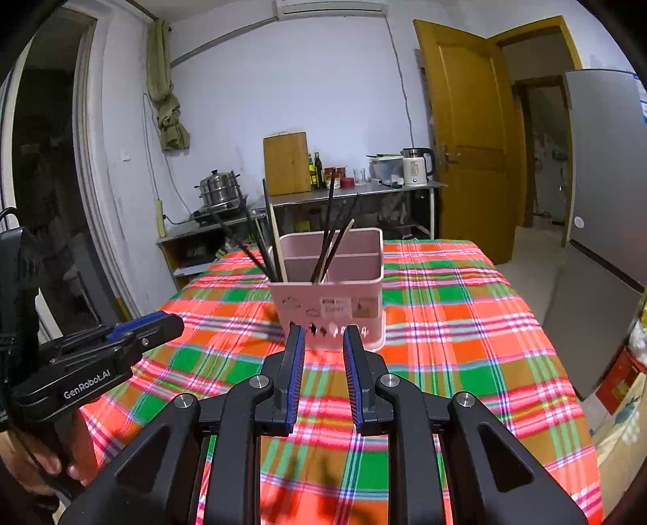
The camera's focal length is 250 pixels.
Query: What's the camera depth reading for point 205,206?
Result: 1435 mm
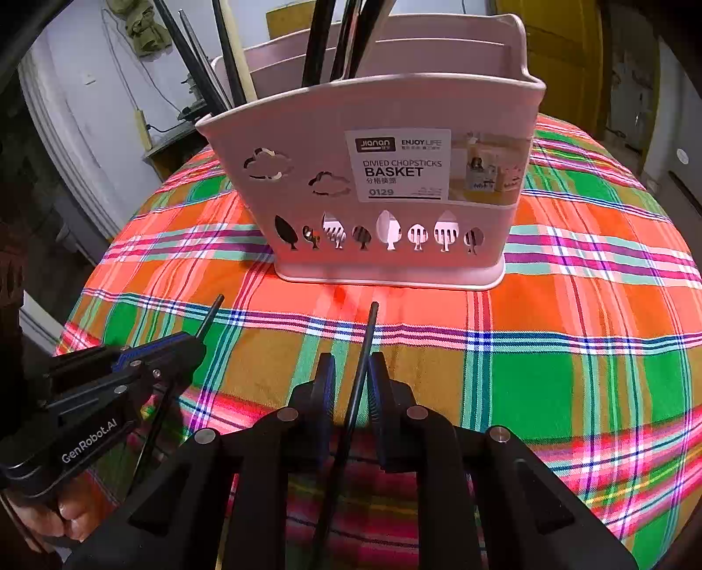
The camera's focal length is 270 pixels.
Query: What's the camera depth reading for point 356,420?
Result: 111 mm
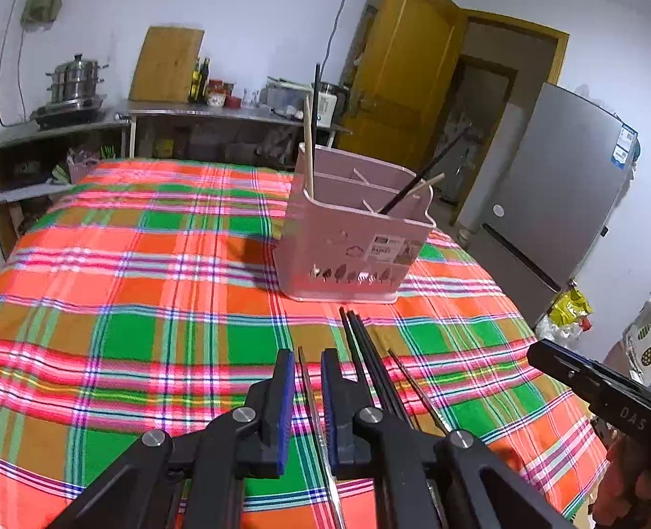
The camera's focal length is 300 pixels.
Query: What's the camera depth reading for point 367,229?
Result: 280 mm
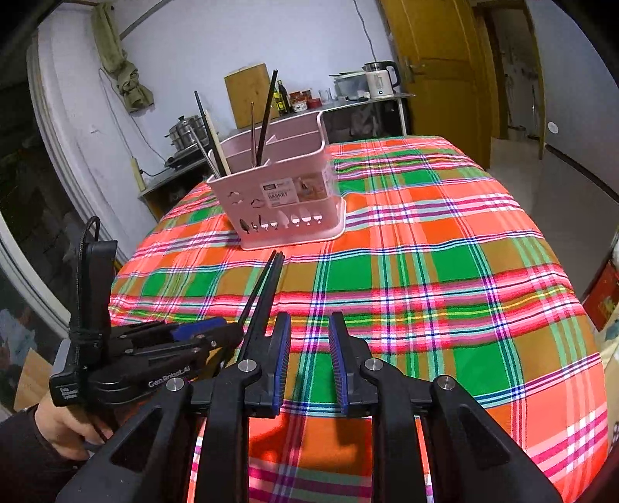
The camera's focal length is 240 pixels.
Query: What's the camera depth reading for point 474,108?
Result: 1221 mm
